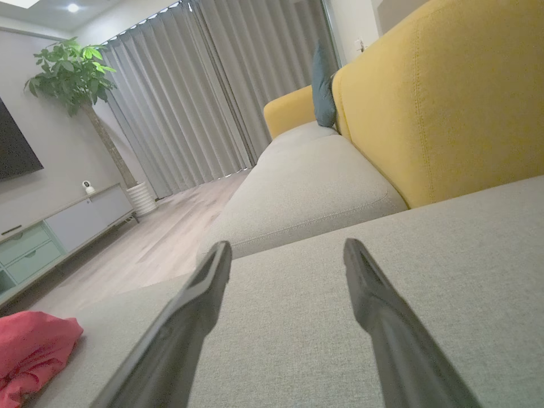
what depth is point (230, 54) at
Close to 355.2 cm.

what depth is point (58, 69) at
Close to 286.9 cm.

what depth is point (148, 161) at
Close to 413.7 cm.

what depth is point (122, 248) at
Close to 243.5 cm.

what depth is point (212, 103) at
Close to 376.5 cm.

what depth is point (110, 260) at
Close to 221.4 cm.

